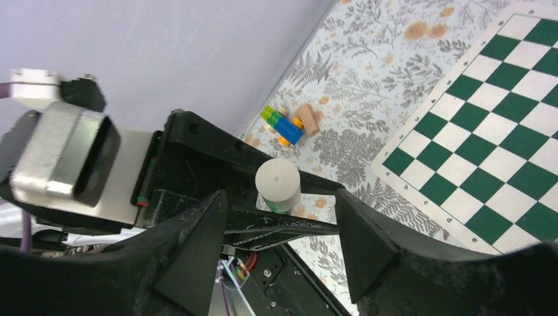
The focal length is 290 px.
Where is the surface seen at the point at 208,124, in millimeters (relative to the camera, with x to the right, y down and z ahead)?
(-47, -23, 183)

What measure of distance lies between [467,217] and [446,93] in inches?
7.70

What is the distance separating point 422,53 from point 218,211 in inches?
20.01

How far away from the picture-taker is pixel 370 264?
87 millimetres

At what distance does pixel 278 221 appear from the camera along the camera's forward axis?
0.189 meters

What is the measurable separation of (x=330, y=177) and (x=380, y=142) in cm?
10.8

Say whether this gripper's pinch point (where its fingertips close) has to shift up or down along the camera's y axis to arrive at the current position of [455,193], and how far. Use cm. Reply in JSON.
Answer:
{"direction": "down", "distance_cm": 2.6}

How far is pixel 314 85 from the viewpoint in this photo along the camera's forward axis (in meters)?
0.637

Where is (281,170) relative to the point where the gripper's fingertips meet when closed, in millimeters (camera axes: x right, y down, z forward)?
(1, -13, 17)

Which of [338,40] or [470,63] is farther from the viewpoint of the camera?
[338,40]

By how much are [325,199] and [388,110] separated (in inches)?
7.63

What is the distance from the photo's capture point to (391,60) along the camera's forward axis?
1.745 feet

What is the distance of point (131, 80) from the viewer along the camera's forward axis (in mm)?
606

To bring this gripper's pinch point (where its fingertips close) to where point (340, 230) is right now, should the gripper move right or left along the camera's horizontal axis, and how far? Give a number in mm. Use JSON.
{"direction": "right", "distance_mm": 28}

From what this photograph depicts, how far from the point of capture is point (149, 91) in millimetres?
636

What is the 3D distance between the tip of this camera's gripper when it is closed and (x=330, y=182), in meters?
0.063

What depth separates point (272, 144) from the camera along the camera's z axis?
2.146ft

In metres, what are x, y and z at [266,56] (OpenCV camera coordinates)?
(-0.041, -0.278, 0.753)

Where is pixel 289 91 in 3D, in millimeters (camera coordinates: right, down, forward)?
(19, -166, 683)

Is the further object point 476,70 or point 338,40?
point 338,40

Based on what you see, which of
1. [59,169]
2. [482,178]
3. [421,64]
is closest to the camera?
[59,169]

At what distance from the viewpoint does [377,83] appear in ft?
1.755

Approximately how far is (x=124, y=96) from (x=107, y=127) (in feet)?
1.809

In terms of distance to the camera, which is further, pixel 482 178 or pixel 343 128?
pixel 343 128

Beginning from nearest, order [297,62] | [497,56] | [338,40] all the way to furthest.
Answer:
[497,56]
[338,40]
[297,62]

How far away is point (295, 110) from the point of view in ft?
2.126

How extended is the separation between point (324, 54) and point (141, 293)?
0.666 m
